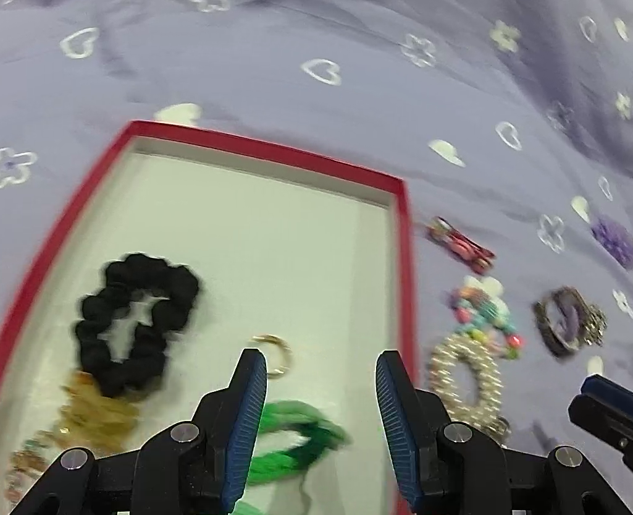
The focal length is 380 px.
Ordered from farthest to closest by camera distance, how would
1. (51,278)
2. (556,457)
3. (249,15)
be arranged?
(249,15) > (51,278) > (556,457)

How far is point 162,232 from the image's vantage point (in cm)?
22.9

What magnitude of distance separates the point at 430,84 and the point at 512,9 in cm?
18.8

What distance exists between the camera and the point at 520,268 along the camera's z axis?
300 millimetres

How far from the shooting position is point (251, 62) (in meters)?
0.32

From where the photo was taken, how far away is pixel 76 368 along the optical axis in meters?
0.17

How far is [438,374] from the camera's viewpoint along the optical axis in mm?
214

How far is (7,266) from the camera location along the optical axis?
0.566 feet

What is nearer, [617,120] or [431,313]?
[431,313]

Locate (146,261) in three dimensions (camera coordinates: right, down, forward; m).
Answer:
(-0.095, 0.002, 0.198)

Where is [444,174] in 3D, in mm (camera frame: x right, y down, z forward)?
(115, -75, 325)

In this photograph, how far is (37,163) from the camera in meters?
0.21

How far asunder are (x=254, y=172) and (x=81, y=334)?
0.554ft

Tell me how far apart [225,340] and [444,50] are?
416mm

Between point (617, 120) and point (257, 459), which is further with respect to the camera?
point (617, 120)

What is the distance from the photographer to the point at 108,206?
22.8cm

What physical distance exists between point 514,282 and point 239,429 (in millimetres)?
277

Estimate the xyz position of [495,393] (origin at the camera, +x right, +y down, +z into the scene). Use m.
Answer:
(0.115, 0.087, 0.216)

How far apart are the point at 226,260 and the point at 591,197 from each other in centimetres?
50.2

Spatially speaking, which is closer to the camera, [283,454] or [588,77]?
[283,454]

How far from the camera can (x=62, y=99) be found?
244 mm

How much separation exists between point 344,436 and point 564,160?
47.9 cm

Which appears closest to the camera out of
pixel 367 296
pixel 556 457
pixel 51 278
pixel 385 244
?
pixel 556 457
